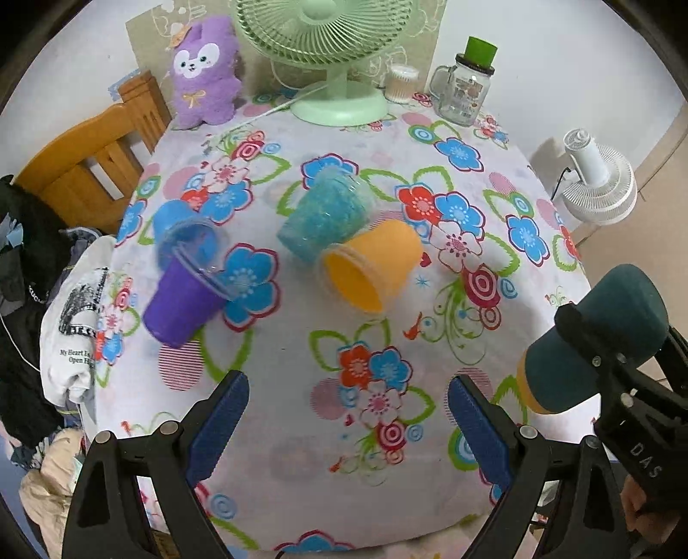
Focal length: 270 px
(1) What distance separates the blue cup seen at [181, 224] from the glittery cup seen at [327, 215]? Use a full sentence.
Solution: The segment joining the blue cup seen at [181, 224] and the glittery cup seen at [327, 215] has a length of 5.4in.
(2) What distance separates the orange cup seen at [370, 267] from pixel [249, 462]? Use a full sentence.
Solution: The segment joining the orange cup seen at [370, 267] and pixel [249, 462] has a length of 8.0in.
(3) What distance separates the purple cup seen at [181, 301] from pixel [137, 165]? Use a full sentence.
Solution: The segment joining the purple cup seen at [181, 301] and pixel [137, 165] has a length of 23.0in.
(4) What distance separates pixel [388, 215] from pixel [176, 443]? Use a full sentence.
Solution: The segment joining pixel [388, 215] and pixel [176, 443] has a length of 11.5in.
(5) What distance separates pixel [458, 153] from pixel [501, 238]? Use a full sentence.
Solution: The segment joining pixel [458, 153] and pixel [501, 238] has a length of 6.6in.
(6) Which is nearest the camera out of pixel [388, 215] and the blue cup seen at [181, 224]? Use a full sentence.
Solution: Checking pixel [388, 215] against the blue cup seen at [181, 224], the one with less depth is the blue cup seen at [181, 224].
